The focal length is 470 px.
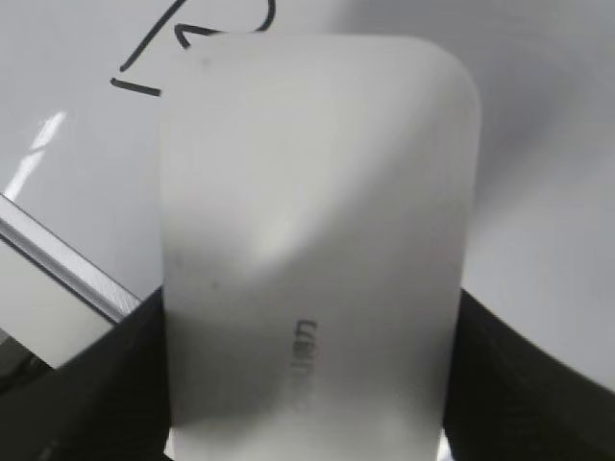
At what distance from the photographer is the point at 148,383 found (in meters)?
0.089

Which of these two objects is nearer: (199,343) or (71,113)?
(199,343)

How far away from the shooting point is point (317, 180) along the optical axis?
8.6cm

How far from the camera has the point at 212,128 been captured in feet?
0.286

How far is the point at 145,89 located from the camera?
0.783 ft

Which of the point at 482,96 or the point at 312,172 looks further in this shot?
the point at 482,96

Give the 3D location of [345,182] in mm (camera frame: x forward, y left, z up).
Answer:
(86, -7, 5)

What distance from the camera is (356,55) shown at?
0.280 feet

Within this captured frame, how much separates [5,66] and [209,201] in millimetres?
224

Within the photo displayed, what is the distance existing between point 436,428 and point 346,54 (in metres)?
0.081

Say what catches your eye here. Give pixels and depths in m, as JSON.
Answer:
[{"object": "eraser", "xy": [317, 241], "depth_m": 0.088}]

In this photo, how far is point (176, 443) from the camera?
3.96 inches

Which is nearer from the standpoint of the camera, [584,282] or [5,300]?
[584,282]

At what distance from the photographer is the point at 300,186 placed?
8.7 centimetres

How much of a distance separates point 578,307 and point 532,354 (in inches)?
6.52

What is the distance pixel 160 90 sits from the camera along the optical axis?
237mm

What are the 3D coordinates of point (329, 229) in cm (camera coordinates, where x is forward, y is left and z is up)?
(8.8, -0.4, -0.3)

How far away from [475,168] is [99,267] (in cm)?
20.2
